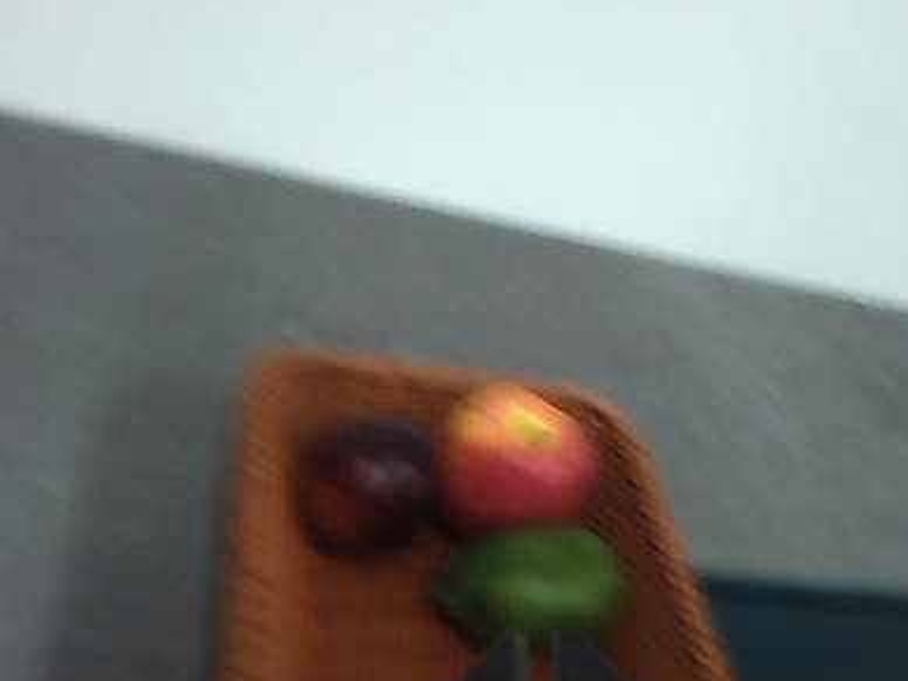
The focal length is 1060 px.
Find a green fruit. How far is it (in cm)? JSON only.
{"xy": [532, 581], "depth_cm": 43.6}
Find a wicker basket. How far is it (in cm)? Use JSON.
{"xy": [340, 656], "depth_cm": 43.2}
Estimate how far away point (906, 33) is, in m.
0.782
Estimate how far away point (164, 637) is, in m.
0.424
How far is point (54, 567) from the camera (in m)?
0.433
